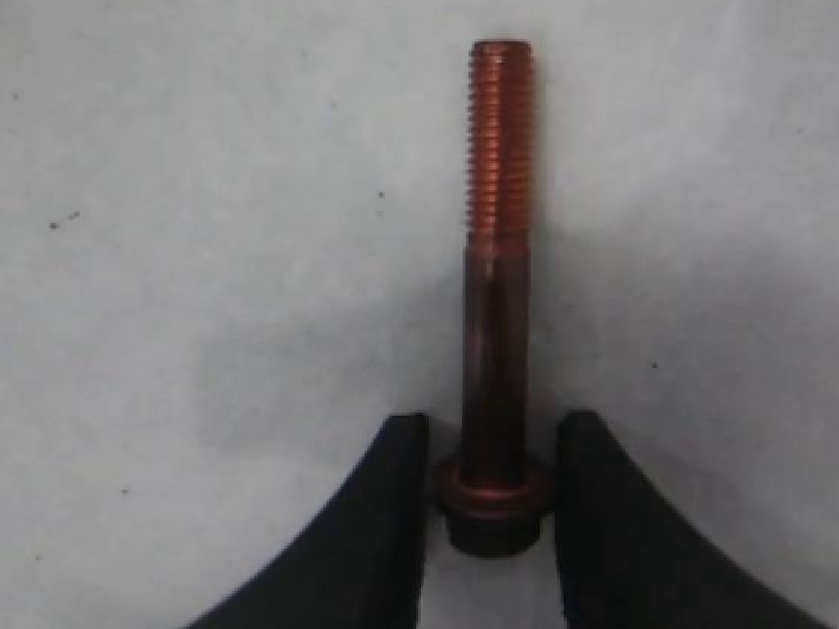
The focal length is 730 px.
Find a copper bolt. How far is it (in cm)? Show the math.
Position in the image: (498, 257)
Edges: (490, 557), (522, 42)
Size in pixels = √((522 − 490)² + (557 − 42)²) = 516 px
Actual size ≈ 7.1 cm
Distance from the camera = focal length × actual size / size in pixels = 730 × 7.1 / 516 = 10.0 cm
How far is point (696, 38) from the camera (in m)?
0.10
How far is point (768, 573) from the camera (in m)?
0.13
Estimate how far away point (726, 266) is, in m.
0.11
